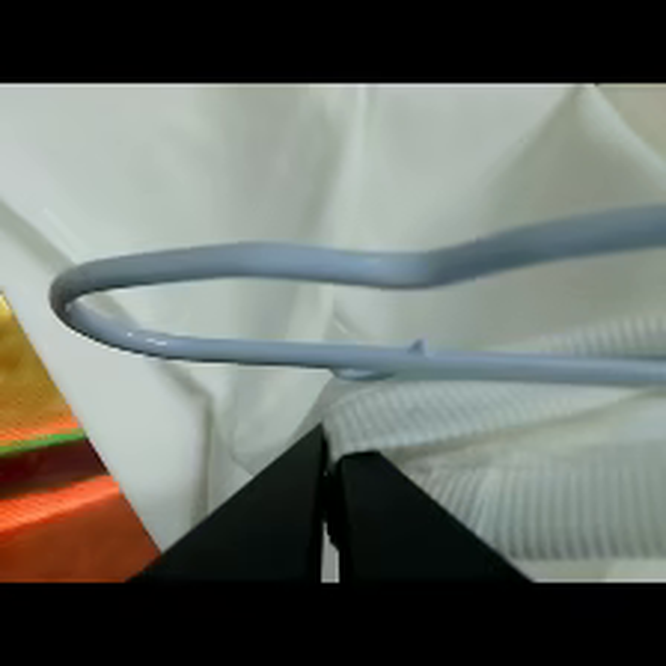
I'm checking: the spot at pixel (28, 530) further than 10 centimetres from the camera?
yes

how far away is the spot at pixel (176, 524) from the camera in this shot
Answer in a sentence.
The camera is 34 centimetres from the spot at pixel (176, 524).

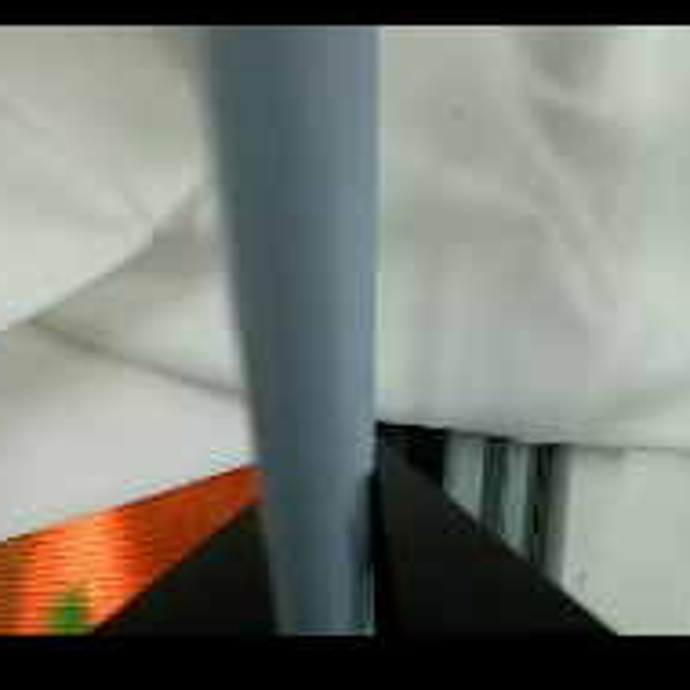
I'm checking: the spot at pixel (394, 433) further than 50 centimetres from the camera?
no

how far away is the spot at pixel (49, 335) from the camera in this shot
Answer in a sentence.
The camera is 25 centimetres from the spot at pixel (49, 335).

